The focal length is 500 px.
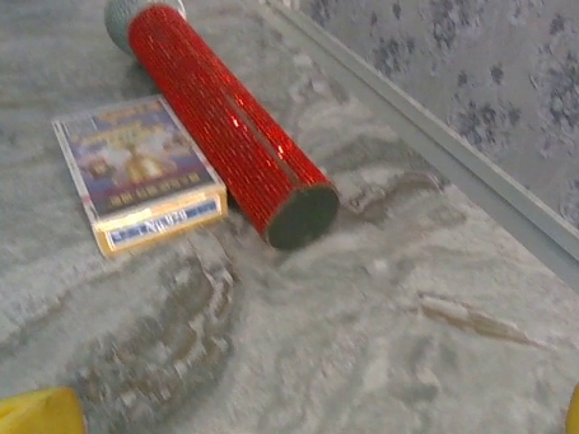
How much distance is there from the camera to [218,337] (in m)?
0.195

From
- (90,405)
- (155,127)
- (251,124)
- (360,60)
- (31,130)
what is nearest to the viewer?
(90,405)

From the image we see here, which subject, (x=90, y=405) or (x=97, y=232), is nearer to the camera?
(x=90, y=405)

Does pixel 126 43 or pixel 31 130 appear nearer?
pixel 31 130

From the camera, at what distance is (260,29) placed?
0.392 meters

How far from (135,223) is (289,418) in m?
0.106

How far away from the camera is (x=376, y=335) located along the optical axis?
0.647ft

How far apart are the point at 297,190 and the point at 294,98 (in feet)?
0.446

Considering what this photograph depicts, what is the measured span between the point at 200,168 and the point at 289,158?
0.159 feet

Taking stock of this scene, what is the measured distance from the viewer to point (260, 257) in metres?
0.225

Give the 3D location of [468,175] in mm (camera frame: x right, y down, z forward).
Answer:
(129, -30, 350)

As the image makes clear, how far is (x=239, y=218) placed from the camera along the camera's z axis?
0.797 ft

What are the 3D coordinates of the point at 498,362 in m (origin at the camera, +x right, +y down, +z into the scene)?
(0.082, 0.057, 0.189)

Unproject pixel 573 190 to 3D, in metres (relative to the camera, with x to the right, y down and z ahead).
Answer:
(0.182, -0.017, 0.307)

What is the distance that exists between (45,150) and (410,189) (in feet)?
0.648

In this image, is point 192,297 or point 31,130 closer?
point 192,297

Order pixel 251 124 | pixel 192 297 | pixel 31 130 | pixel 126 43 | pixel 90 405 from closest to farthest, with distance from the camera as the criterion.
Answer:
1. pixel 90 405
2. pixel 192 297
3. pixel 251 124
4. pixel 31 130
5. pixel 126 43

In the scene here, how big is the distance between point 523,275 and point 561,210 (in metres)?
0.127

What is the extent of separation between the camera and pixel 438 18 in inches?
14.45

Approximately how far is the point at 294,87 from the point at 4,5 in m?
0.253

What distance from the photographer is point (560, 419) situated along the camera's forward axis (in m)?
0.173

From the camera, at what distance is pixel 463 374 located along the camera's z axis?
0.608 feet

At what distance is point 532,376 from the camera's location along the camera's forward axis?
0.185 m
